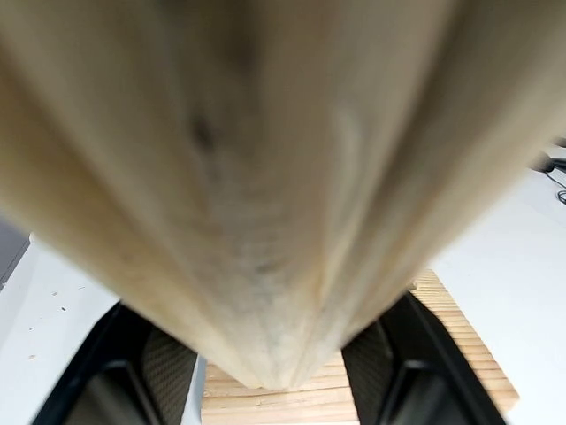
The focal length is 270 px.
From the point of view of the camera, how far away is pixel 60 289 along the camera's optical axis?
0.824 ft

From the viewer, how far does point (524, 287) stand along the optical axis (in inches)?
11.59

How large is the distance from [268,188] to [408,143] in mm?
27

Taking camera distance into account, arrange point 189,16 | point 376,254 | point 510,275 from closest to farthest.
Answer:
point 189,16, point 376,254, point 510,275

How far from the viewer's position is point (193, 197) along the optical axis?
0.181 feet

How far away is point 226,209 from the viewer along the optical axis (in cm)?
5.6

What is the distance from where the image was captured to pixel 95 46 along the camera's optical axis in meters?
0.042

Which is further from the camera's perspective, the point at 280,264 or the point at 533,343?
the point at 533,343

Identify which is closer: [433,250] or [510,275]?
[433,250]

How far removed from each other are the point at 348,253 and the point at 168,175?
4.2cm

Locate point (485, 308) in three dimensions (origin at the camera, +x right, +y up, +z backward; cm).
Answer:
(21.0, -8.0, -26.8)

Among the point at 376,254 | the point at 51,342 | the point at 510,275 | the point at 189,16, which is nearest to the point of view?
the point at 189,16

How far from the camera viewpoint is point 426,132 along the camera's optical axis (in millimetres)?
48

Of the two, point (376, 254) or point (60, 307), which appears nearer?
point (376, 254)

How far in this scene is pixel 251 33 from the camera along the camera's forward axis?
0.042m

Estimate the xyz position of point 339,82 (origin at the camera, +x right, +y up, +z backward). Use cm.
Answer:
(1.1, 2.5, -4.6)

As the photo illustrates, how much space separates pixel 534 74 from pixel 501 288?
0.331 metres

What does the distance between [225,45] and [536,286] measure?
0.402 m

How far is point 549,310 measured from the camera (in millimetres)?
272

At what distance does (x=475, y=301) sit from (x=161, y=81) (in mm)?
335

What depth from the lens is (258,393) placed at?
109 millimetres

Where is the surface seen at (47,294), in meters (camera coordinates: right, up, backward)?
(-0.209, -0.061, -0.246)

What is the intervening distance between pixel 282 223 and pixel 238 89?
2.6 centimetres
